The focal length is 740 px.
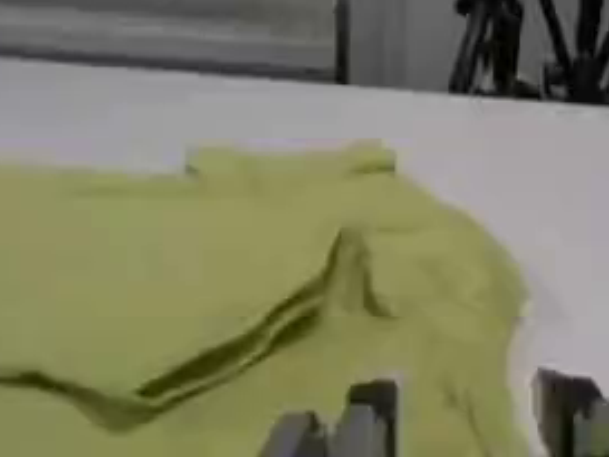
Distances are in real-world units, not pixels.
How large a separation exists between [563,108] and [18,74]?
20.79 inches

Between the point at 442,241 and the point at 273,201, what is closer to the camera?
the point at 442,241

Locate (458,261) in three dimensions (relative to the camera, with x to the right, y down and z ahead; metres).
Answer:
(0.086, 0.019, 0.407)

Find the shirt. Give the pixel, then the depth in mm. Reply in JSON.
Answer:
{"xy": [72, 310], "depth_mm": 396}

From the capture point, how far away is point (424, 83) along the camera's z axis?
1.700 meters

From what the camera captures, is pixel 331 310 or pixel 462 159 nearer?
pixel 331 310

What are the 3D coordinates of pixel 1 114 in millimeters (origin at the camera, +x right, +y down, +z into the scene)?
(-248, -95, 684)

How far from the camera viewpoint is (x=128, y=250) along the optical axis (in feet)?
1.475

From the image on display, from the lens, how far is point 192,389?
0.338 metres

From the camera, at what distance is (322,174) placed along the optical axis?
53.5 cm

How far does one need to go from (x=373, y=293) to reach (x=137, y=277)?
13.1 centimetres

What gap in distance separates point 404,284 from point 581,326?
9.7cm

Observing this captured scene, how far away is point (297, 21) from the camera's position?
1.340 metres

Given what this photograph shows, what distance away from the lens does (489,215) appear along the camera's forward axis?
1.617ft

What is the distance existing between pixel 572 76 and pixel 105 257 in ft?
3.284

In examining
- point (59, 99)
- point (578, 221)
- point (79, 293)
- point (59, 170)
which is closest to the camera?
point (79, 293)

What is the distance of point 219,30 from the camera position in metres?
1.268

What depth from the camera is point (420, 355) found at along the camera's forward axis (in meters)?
0.343
